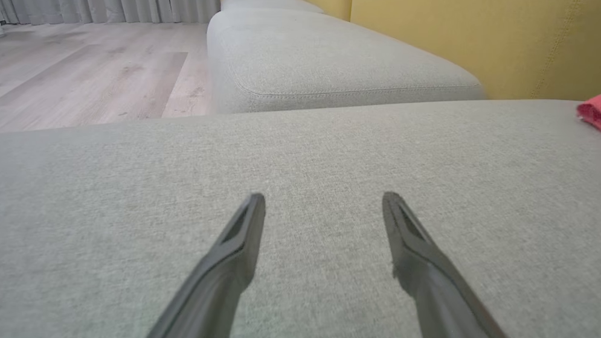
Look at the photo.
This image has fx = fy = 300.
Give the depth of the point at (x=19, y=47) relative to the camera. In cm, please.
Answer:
209.7 cm
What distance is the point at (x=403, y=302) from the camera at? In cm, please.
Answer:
12.2 cm
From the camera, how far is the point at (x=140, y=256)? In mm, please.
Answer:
142 mm
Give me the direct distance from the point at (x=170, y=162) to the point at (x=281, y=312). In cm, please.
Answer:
14.2 cm
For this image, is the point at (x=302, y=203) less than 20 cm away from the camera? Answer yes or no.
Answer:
yes
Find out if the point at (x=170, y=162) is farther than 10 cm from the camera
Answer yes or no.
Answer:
yes
